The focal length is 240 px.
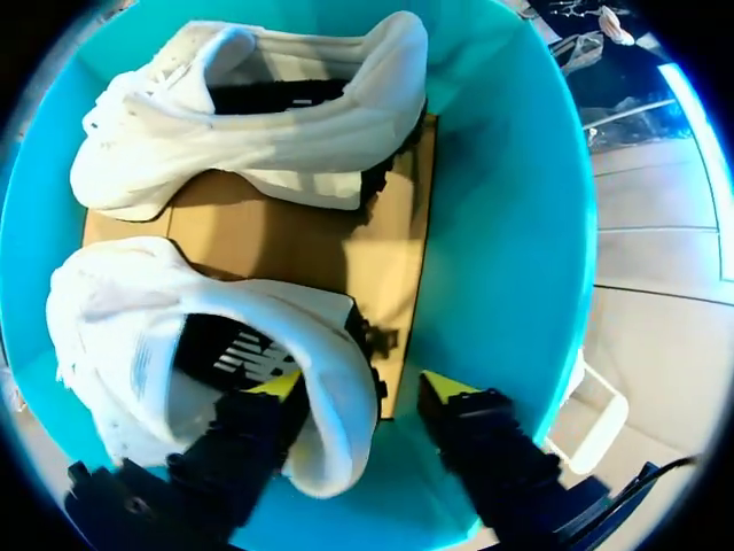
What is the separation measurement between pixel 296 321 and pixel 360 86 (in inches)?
3.67

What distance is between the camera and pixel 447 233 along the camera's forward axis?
0.510 ft

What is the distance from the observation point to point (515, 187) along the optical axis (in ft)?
0.304

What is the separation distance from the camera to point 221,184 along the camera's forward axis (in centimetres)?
15.2

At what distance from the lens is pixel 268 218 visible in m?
0.162

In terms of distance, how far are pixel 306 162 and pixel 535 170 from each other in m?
0.108

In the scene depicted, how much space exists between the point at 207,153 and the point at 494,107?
0.158 meters

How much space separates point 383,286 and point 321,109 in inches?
5.15

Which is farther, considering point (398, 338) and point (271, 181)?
point (398, 338)

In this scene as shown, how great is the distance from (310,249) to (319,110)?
0.345 feet

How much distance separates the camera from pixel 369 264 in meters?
0.179

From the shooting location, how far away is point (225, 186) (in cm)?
15.3

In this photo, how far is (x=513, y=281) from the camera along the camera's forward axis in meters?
0.092

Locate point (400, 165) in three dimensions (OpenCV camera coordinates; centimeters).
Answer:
(2.9, -9.2, 17.8)

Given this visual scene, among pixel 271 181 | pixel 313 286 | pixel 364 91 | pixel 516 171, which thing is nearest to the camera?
pixel 364 91

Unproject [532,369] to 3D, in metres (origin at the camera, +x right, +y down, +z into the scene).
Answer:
(0.064, 0.033, 0.072)

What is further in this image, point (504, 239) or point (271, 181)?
point (271, 181)

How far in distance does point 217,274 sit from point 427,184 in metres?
0.179

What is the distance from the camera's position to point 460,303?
0.131m

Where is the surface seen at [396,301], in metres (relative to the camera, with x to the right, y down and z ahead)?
(0.024, 0.015, 0.185)

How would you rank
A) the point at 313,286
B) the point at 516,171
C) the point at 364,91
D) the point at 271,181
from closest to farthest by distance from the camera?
1. the point at 364,91
2. the point at 516,171
3. the point at 271,181
4. the point at 313,286

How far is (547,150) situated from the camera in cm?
7.0
